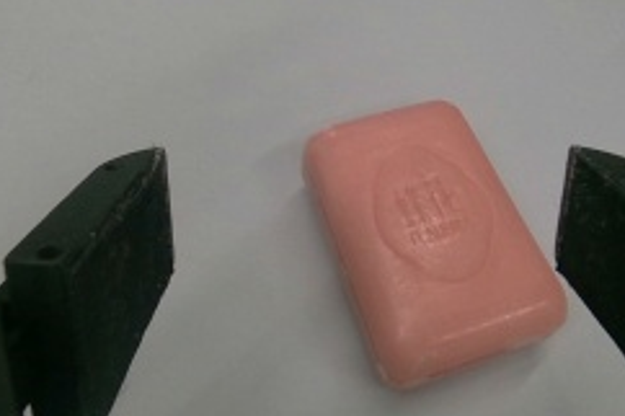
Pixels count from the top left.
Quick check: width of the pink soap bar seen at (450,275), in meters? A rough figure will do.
about 0.05m
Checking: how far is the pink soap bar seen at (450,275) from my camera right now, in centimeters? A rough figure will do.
about 14cm
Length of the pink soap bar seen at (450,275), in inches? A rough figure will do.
about 3in
